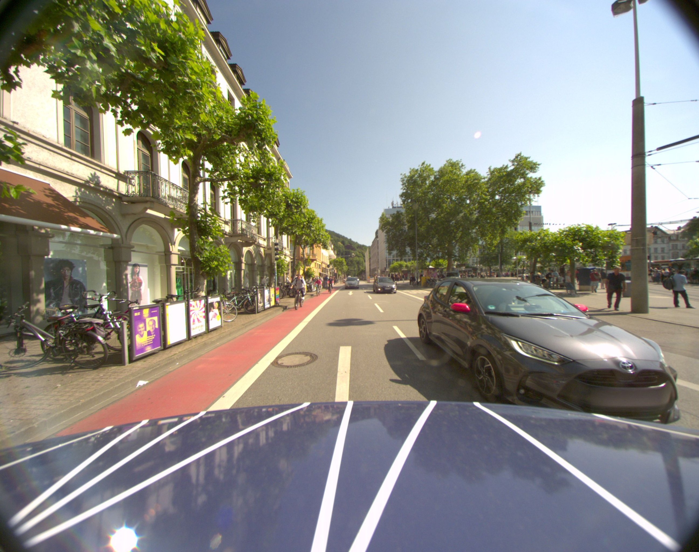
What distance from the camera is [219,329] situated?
711 cm

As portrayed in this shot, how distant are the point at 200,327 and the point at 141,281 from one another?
6.95 m

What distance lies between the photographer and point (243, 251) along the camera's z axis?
63.0ft

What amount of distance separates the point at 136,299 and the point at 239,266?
8642 millimetres

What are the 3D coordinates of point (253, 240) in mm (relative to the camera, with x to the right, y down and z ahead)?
(-7249, -2843, 18226)

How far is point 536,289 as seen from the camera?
70.3ft

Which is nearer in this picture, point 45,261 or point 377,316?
point 45,261

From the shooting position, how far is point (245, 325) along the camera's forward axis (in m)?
8.34

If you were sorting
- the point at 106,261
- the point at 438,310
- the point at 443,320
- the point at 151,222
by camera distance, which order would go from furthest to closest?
the point at 151,222 → the point at 106,261 → the point at 438,310 → the point at 443,320

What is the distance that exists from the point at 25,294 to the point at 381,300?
50.9ft

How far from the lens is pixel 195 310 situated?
241 inches

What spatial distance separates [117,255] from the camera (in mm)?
8801

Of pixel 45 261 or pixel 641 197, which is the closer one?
pixel 45 261

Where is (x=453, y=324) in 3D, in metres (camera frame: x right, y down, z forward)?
(1.67, 0.74, 4.02)

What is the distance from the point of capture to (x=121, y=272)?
9003 mm

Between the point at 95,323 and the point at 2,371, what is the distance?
1.88 m

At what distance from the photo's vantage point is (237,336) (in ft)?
23.7

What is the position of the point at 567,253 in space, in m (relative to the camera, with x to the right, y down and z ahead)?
(14.47, -1.67, 16.36)

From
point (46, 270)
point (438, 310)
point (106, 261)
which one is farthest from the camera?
point (106, 261)

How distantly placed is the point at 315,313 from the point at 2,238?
9.17m

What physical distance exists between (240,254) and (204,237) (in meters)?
10.2

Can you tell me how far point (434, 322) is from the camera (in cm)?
467

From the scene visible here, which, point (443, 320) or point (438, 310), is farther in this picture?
point (438, 310)
